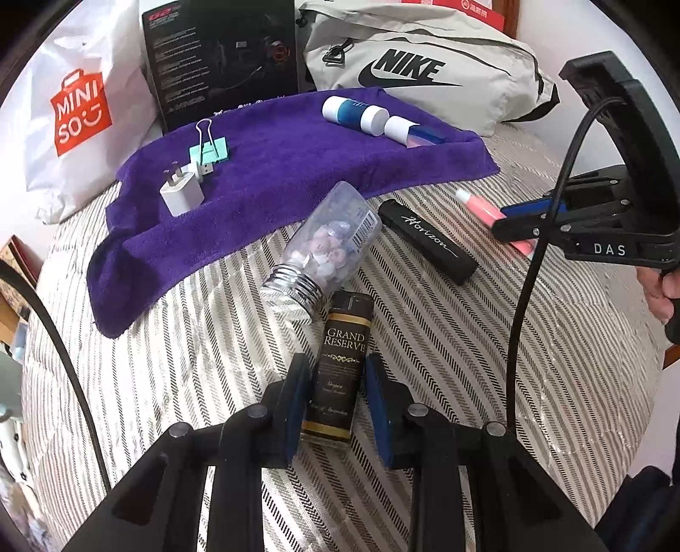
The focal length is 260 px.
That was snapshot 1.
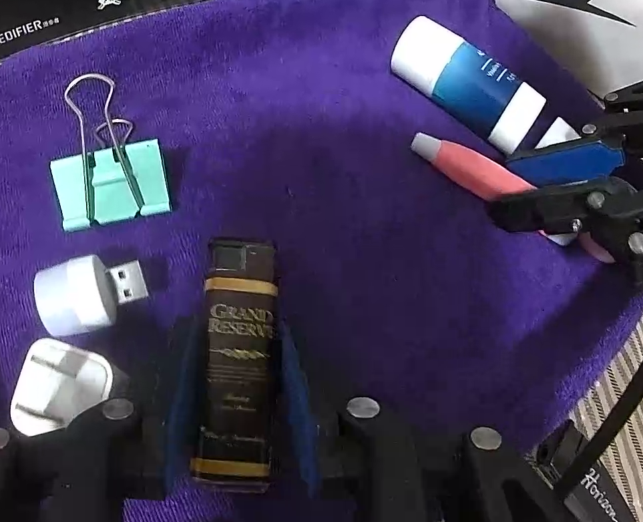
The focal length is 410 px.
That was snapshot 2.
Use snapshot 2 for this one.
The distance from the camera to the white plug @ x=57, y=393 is eight centimetres.
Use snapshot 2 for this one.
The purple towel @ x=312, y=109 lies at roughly eighteen centimetres from the camera.
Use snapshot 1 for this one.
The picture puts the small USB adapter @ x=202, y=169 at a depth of twenty centimetres.
